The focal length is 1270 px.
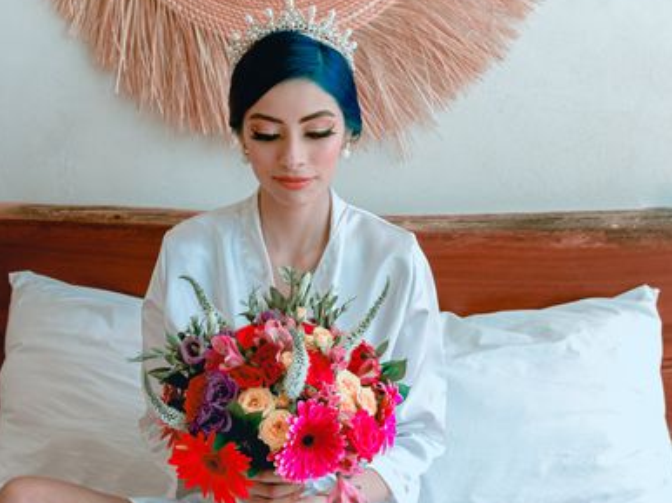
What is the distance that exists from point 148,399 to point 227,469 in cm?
26

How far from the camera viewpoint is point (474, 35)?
2560mm

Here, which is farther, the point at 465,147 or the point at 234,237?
the point at 465,147

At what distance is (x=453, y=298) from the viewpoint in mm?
2526

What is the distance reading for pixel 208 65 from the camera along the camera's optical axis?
2.58 m

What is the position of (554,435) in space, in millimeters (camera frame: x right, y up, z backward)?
(387, -328, -2268)

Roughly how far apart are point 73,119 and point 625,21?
3.78 ft

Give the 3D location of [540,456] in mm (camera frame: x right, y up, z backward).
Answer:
(361, -363, -2257)

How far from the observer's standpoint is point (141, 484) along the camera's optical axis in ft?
7.57

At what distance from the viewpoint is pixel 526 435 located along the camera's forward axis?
227 centimetres

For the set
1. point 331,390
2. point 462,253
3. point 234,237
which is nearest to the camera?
point 331,390

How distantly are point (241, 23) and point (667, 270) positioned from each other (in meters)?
0.98

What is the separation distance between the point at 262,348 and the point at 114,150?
111cm

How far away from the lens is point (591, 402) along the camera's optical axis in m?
2.30

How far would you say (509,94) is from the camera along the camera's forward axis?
2.59 m

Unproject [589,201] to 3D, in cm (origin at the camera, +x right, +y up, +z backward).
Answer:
(52, 10, -262)

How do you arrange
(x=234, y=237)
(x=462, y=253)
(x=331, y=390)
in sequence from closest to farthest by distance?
1. (x=331, y=390)
2. (x=234, y=237)
3. (x=462, y=253)

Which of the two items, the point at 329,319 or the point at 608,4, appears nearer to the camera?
the point at 329,319

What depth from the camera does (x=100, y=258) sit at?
8.40 feet

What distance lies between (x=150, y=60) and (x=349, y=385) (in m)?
1.15

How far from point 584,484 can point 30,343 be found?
1.06 m

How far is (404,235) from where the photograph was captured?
2.09 metres
